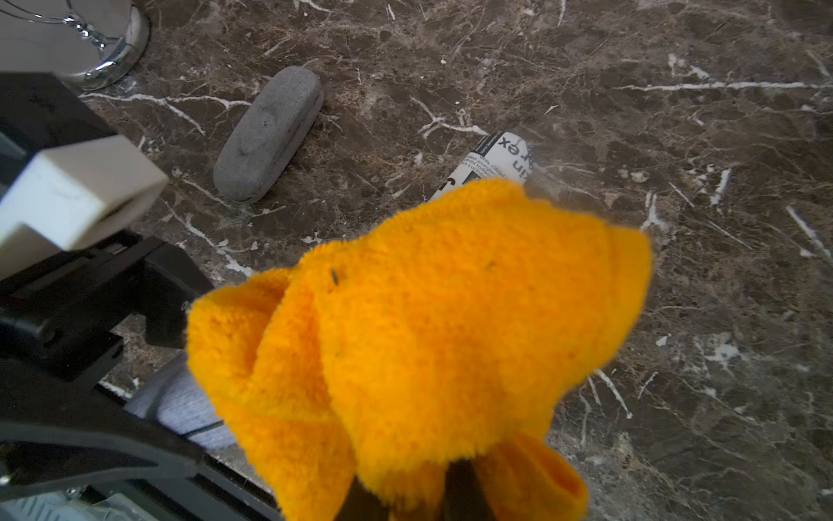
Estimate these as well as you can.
Input: Longest side of the grey fabric case seen at (273, 127) — how long?
1: 16.0 cm
2: 9.4 cm
Output: 1
Input: How far away from the viewer does the orange fluffy cloth sit?
1: 22.2 cm
2: 6.3 cm
3: 11.8 cm
4: 3.4 cm
Output: 2
